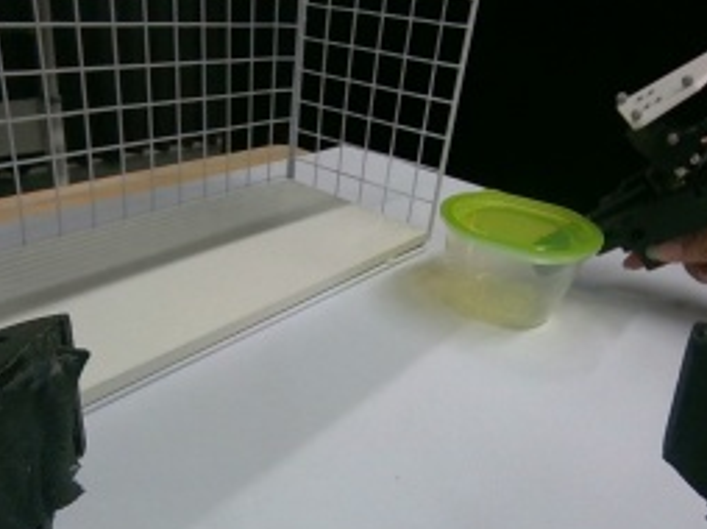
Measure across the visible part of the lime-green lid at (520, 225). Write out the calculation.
Actual span ≈ 9.8 cm
Edges: (447, 201), (595, 250)
Apparent span = sqrt((595 - 447)^2 + (250 - 201)^2) = 156 px
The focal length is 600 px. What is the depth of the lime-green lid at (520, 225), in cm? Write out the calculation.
Depth = focal length * actual span / apparent span = 600 * 9.8 / 156 = 37.7 cm
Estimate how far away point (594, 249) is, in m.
0.36
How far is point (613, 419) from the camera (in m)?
0.32
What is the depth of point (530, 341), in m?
0.38
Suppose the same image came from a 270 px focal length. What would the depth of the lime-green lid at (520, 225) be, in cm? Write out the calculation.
Depth = focal length * actual span / apparent span = 270 * 9.8 / 156 = 17.0 cm
